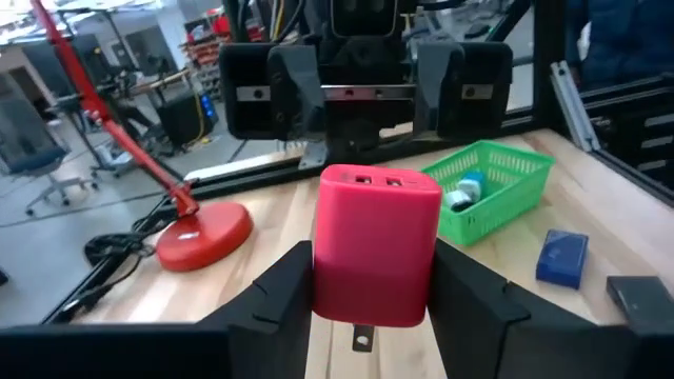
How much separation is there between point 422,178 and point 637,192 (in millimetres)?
432

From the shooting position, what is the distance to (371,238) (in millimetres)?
88

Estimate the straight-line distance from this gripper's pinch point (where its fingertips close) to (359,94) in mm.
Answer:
133

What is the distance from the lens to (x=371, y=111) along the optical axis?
22.3 cm

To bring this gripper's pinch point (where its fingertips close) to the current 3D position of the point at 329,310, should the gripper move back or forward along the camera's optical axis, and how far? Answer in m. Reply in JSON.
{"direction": "back", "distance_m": 0.017}

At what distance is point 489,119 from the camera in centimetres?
22.0

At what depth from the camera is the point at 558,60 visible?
52.9 cm

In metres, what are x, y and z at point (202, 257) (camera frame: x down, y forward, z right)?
(0.090, 0.470, -0.190)

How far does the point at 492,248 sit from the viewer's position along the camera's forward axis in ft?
1.20

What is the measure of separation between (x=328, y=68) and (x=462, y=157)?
30.5 centimetres

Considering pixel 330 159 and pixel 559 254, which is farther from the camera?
pixel 330 159

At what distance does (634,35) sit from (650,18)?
49 mm

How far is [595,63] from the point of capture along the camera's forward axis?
3.558 feet

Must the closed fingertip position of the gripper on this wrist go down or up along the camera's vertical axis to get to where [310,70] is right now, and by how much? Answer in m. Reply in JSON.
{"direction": "up", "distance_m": 0.086}

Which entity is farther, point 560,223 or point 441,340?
point 560,223

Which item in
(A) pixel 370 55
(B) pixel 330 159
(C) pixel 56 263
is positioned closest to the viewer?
(A) pixel 370 55

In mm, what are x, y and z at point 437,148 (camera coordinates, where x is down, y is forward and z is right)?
(-78, 608, 174)

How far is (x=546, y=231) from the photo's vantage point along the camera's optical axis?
1.216ft

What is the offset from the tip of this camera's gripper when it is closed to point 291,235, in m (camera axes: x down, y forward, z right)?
(0.042, 0.381, -0.080)

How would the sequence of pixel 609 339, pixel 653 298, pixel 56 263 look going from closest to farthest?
1. pixel 609 339
2. pixel 653 298
3. pixel 56 263

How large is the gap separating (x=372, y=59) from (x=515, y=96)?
0.57 m

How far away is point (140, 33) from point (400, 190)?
550.6cm

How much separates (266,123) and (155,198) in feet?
11.13

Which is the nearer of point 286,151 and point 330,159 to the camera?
point 330,159

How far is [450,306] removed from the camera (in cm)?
8.2

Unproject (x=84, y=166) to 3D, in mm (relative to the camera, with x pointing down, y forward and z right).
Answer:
(-336, 4407, -3334)

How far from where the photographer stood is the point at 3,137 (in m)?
3.28
